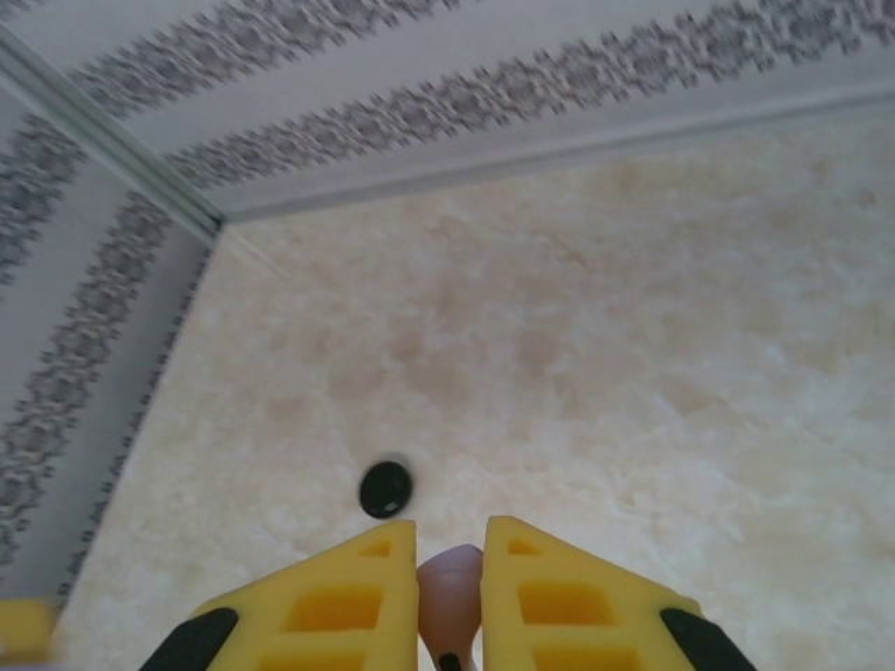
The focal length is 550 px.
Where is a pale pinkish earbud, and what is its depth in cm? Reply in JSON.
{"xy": [449, 579], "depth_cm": 8.9}
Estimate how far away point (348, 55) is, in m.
0.534
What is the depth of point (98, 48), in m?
0.583
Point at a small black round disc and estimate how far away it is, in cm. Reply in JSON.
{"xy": [386, 485], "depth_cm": 46.0}
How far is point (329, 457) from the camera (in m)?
0.521
